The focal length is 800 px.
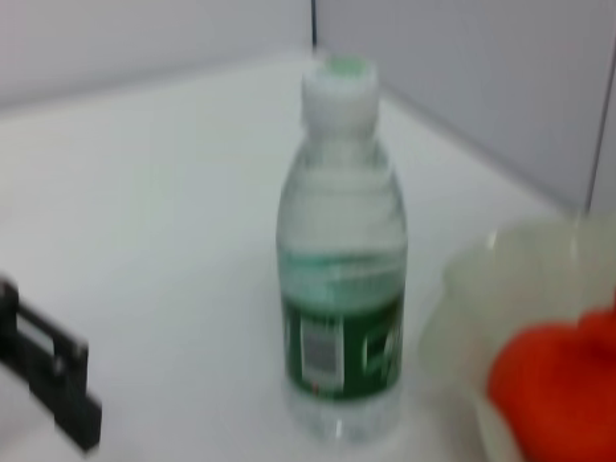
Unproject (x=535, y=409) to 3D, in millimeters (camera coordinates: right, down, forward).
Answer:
(98, 77, 352)

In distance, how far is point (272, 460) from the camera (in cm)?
39.0

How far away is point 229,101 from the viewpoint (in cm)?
75.8

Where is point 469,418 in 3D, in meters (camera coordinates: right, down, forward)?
(0.082, 0.095, 0.409)

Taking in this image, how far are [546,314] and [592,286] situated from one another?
3.3cm

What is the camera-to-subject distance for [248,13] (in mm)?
816

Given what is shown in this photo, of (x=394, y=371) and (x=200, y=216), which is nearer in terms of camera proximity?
(x=394, y=371)

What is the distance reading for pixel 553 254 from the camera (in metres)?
0.442

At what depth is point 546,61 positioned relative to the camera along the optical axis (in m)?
0.548

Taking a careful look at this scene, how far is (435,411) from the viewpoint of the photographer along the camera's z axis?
0.414 meters

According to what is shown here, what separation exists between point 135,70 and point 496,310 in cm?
50.4

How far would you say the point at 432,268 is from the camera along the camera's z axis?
519 millimetres

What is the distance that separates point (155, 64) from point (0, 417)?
1.524ft

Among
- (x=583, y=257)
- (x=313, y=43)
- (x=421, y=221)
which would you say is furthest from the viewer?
(x=313, y=43)

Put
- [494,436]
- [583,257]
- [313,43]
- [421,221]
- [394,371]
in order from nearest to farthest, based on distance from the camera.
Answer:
[494,436]
[394,371]
[583,257]
[421,221]
[313,43]

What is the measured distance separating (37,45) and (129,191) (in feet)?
0.728

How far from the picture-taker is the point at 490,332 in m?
0.415

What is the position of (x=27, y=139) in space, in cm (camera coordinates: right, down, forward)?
(-24.7, -8.0, 70.3)

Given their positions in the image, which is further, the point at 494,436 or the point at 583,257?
the point at 583,257

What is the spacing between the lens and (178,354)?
0.459m

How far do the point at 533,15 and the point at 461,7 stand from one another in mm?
81

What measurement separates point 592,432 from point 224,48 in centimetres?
58.9

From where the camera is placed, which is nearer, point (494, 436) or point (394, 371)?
point (494, 436)
